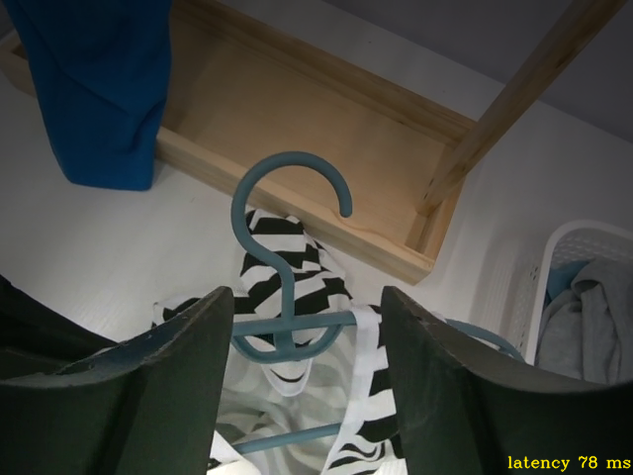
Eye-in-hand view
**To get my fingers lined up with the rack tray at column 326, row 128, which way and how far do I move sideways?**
1.9 centimetres to the right

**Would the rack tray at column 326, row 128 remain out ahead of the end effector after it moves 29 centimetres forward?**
yes

